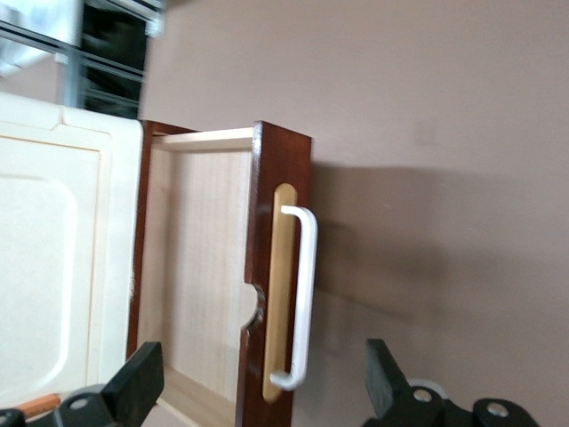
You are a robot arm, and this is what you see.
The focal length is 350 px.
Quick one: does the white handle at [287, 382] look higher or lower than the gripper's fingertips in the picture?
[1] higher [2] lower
2
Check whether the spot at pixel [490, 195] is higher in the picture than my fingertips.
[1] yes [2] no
1
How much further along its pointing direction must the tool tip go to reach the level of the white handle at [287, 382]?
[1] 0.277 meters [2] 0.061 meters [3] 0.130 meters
3
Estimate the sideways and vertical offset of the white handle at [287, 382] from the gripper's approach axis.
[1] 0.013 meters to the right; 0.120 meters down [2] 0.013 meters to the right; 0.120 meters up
1
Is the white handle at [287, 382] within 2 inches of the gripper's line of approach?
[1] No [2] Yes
1
